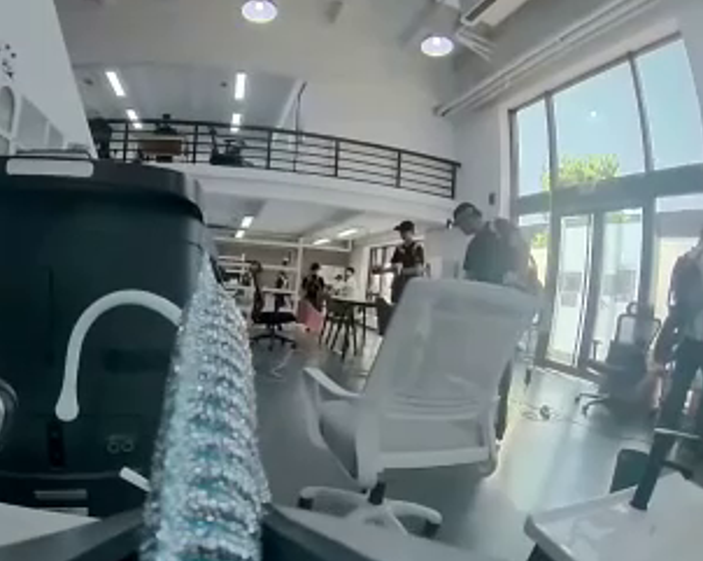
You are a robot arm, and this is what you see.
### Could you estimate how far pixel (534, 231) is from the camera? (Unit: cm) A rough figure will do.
approx. 532 cm

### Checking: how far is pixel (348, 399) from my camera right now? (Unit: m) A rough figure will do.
approx. 0.91 m

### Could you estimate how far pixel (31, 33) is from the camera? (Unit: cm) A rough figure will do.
approx. 140 cm

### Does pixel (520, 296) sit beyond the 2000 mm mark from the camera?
no

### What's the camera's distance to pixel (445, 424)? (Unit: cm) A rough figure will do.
approx. 97 cm

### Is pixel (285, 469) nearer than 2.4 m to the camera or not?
yes

